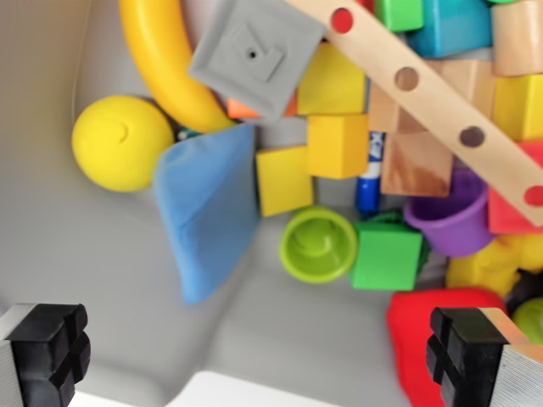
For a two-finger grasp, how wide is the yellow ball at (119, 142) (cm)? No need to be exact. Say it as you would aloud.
Five centimetres.
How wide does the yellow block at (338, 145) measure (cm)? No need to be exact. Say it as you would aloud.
Four centimetres.
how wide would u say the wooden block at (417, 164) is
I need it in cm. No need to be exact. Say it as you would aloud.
Five centimetres.
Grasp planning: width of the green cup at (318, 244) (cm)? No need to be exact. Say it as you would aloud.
Five centimetres.
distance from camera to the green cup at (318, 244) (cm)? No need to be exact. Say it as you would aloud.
Thirty-three centimetres.
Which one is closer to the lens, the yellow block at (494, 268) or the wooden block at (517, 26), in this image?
The wooden block.
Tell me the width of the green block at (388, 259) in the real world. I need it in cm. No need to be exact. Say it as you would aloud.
Four centimetres.
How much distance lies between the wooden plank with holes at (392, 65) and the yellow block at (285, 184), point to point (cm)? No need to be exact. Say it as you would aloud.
Ten centimetres.
